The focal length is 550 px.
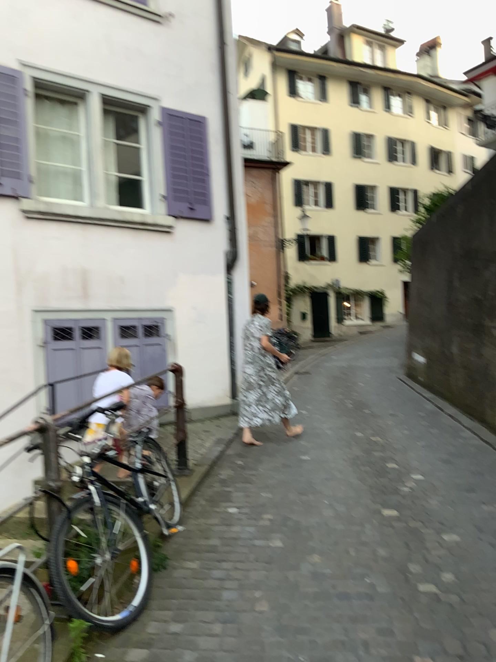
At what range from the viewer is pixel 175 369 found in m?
4.80

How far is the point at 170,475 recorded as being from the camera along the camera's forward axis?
394 cm

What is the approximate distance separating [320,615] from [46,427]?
1.63 meters

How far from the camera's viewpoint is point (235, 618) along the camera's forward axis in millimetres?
2641

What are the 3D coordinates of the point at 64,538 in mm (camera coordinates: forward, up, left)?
(2859, -1088, 962)

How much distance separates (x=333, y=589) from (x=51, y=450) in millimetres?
1616

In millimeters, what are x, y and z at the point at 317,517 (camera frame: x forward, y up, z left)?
(3803, -1303, -477)

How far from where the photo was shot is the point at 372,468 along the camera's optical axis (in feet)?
15.7

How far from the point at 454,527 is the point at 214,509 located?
1645 mm

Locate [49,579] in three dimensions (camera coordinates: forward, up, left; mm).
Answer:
(2383, -1086, 869)

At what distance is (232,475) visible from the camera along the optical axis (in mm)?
4715

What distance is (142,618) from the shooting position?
8.77 ft

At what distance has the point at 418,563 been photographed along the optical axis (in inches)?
123

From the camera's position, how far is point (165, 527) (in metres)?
3.62

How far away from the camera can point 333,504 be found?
403cm
